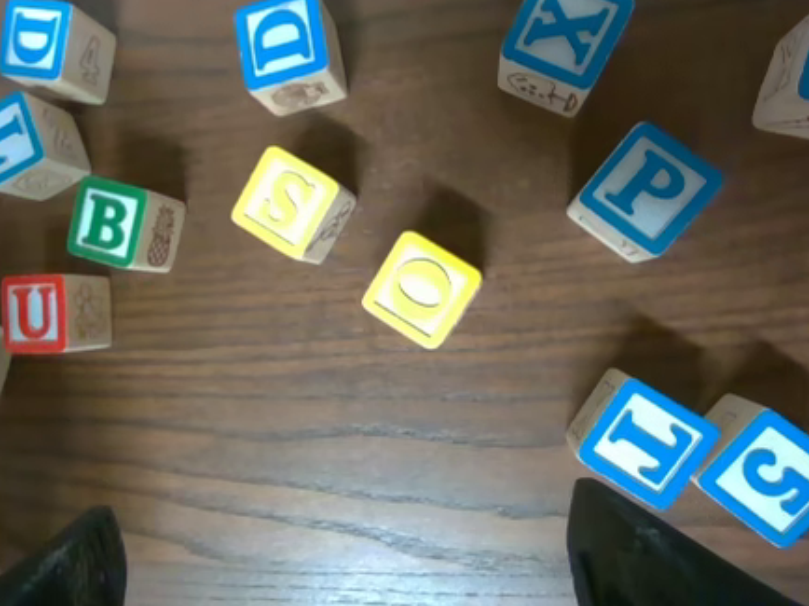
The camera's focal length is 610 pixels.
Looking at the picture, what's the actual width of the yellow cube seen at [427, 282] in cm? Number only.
2.9
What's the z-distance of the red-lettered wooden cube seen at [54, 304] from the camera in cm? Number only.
23.3
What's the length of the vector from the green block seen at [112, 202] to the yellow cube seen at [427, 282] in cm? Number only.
12.0
